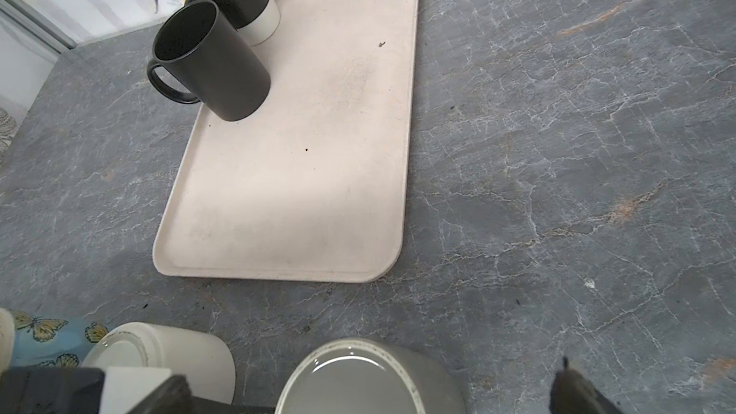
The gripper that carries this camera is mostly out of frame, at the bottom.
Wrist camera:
(1) Is the gripper going to be short of the tray @ 316,191 even after moving 10 cm in the direction it points? Yes or no?
Solution: Yes.
(2) How far must the arm move sideways so the gripper is aligned with the tray @ 316,191?
Solution: 4.8 cm left.
